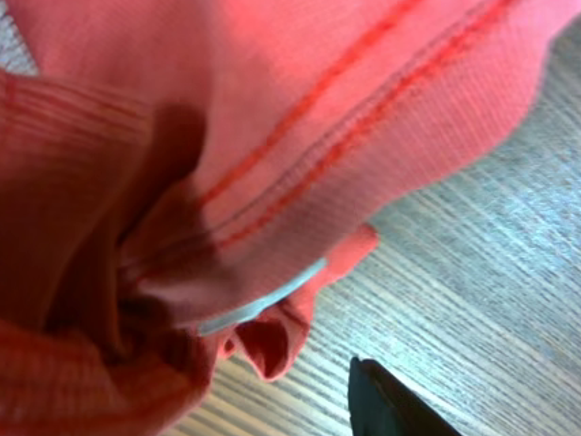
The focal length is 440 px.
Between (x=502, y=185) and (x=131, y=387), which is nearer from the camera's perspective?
(x=131, y=387)

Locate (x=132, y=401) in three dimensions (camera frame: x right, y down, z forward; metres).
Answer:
(-0.027, 0.031, 0.074)

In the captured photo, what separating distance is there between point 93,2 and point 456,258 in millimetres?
125

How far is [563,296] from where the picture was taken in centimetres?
14.3

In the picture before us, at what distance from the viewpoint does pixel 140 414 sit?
0.08 meters

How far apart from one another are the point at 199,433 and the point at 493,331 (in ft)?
0.38

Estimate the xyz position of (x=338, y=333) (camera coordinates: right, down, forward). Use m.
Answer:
(0.016, 0.039, 0.150)

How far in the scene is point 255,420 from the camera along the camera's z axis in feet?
0.55

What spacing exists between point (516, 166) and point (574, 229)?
0.093 feet

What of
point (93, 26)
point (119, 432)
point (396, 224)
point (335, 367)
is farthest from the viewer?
point (335, 367)

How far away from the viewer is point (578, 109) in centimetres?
11.9

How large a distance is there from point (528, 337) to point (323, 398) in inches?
2.87

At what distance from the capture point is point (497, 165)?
0.12m

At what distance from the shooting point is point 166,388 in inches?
3.40

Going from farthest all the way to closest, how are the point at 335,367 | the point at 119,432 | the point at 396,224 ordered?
the point at 335,367
the point at 396,224
the point at 119,432

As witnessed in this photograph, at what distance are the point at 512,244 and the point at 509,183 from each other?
0.02 meters

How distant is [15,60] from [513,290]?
161mm

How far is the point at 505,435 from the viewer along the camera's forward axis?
0.557 feet

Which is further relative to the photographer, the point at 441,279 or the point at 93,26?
the point at 441,279

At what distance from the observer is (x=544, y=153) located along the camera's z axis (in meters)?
0.12

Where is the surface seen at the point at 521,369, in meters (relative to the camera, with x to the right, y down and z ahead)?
(0.079, 0.052, 0.156)

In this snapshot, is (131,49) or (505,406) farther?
(505,406)

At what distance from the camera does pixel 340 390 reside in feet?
0.53
